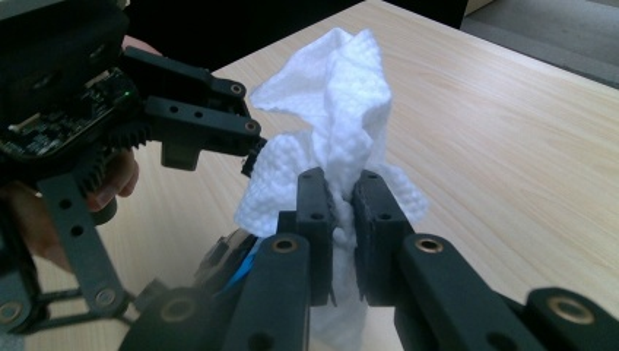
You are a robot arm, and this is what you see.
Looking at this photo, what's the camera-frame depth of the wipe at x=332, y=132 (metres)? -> 0.096 m.
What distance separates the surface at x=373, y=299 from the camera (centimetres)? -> 7.7 cm.
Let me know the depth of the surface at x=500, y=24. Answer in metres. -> 1.616 m.
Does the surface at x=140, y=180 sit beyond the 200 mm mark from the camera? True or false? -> True.
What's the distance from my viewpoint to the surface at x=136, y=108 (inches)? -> 5.0 in.
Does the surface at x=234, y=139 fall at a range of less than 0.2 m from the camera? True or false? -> True.
